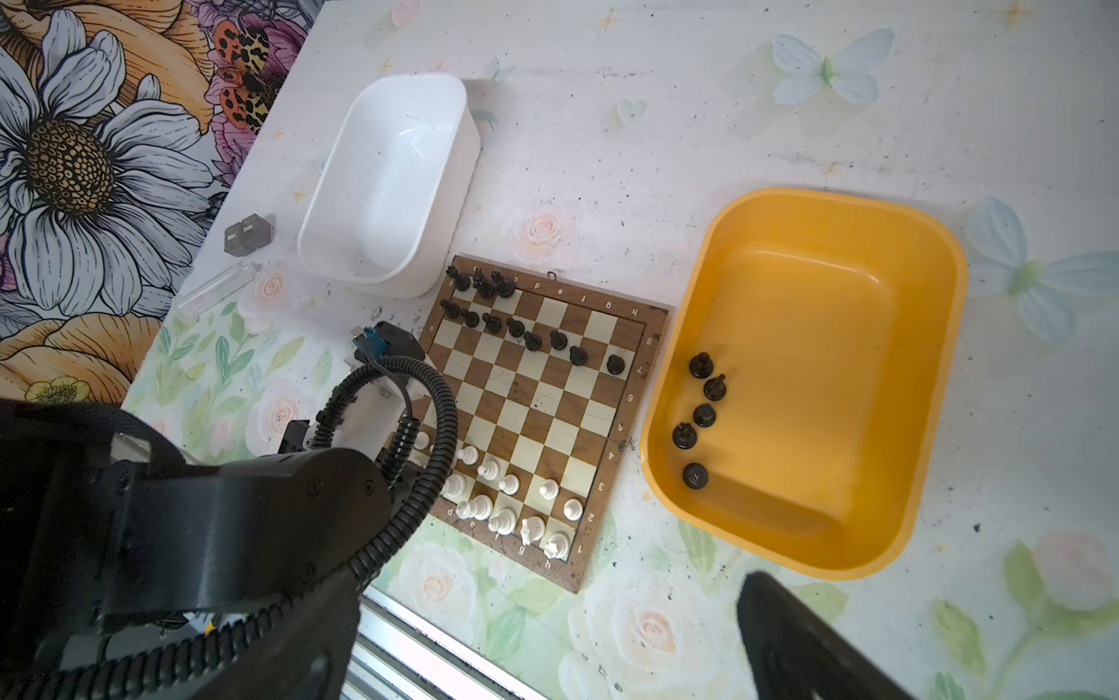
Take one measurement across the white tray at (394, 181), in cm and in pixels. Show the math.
True size ≈ 17.2 cm
Edge pixels: (327, 158), (463, 200)
Apparent size = √((463 − 327)² + (200 − 158)²) = 142 px
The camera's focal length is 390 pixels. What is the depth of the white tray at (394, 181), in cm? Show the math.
Distance from the camera = focal length × true size ÷ apparent size = 390 × 17.2 ÷ 142 = 47.2 cm
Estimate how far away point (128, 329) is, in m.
0.592
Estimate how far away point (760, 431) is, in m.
0.318
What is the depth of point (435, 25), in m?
0.568
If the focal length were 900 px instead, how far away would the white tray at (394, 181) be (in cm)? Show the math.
Distance from the camera = focal length × true size ÷ apparent size = 900 × 17.2 ÷ 142 = 109.0 cm
